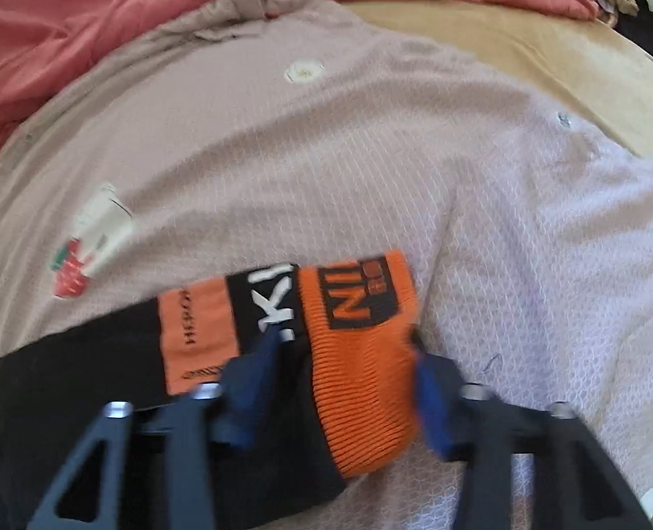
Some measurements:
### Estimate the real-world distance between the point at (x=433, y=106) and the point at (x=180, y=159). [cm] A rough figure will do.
17 centimetres

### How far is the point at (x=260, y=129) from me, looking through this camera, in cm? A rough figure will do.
18 centimetres

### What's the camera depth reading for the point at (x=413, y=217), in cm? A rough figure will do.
14 centimetres

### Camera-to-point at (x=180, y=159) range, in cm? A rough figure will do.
18 centimetres

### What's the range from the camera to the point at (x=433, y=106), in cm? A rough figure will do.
17 centimetres

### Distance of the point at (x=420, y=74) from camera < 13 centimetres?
no

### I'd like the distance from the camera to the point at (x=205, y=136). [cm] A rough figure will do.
19 centimetres

